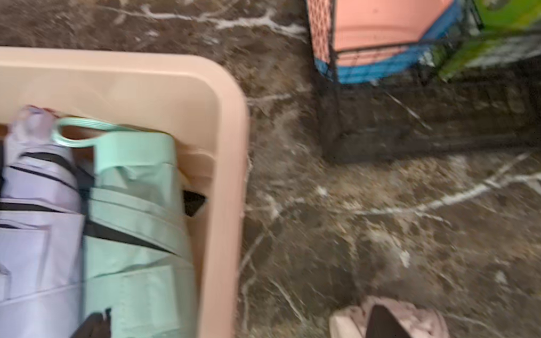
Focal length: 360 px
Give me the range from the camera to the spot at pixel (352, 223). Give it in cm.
Close to 31.1 centimetres.

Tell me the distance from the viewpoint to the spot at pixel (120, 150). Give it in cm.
Close to 21.1 centimetres.

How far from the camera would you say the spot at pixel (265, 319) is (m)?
That's 0.289 metres.

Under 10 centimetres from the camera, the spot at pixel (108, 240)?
nope

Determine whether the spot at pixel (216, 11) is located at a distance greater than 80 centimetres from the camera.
nope

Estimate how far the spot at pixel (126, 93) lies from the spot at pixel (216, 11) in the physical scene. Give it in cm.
roughly 20.4 centimetres

